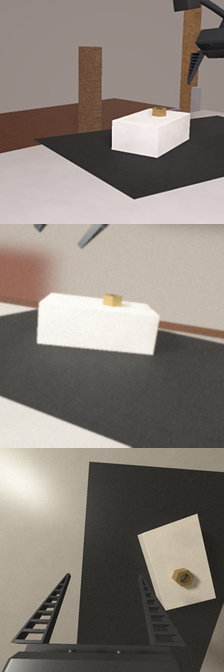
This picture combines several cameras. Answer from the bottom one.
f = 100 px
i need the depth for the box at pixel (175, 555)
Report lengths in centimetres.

21.9 centimetres.

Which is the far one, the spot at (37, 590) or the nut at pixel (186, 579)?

The spot at (37, 590).

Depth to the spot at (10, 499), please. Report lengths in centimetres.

29.3 centimetres.

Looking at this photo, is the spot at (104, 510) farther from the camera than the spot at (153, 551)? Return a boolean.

True

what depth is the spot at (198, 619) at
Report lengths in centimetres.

30.9 centimetres.

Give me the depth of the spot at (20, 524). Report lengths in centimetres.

30.3 centimetres.

